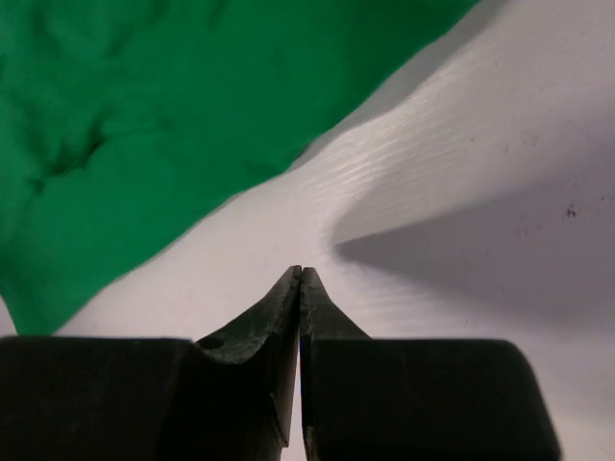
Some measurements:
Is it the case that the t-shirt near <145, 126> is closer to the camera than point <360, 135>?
No.
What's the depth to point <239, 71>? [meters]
0.15 m.
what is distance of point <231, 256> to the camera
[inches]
8 in.
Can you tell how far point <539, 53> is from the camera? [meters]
0.10 m.
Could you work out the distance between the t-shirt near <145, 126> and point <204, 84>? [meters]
0.05 m.
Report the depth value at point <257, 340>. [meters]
0.08 m.
